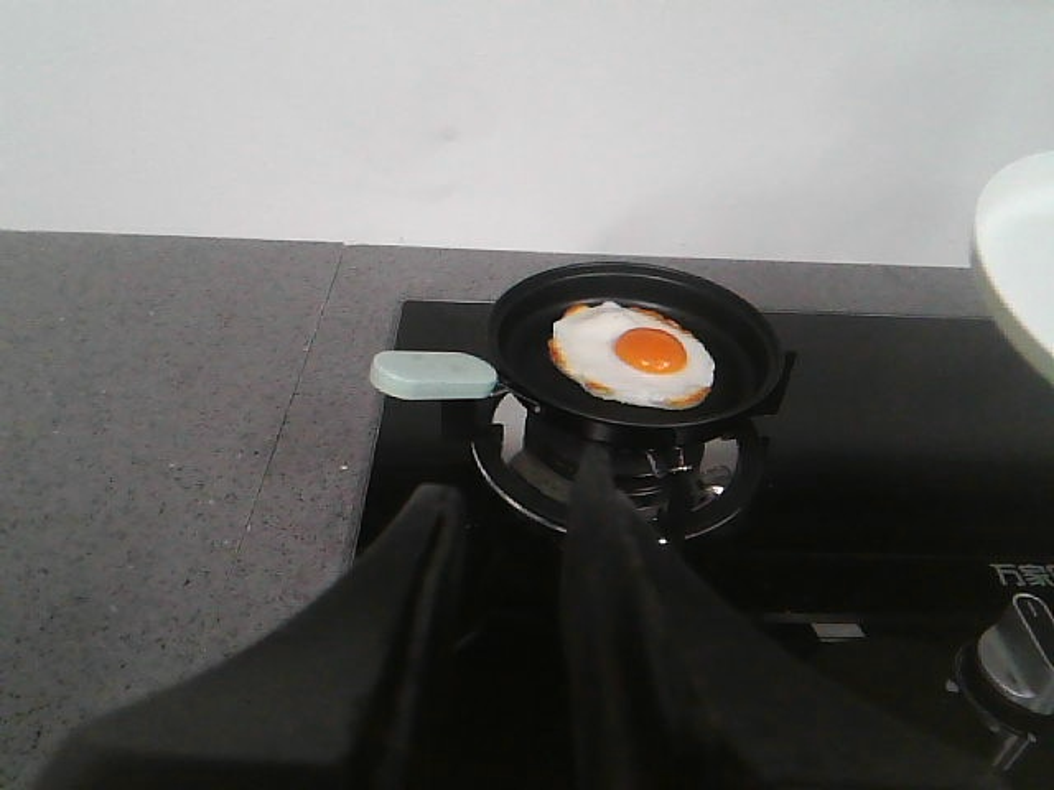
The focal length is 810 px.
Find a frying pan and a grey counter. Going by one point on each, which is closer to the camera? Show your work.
Frying pan: at (531, 346), depth ≈ 46.0 cm
Grey counter: at (167, 413), depth ≈ 50.8 cm
Depths: 46.0 < 50.8
Answer: frying pan
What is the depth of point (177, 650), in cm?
37.1
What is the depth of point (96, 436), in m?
0.487
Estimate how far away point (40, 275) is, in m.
0.636
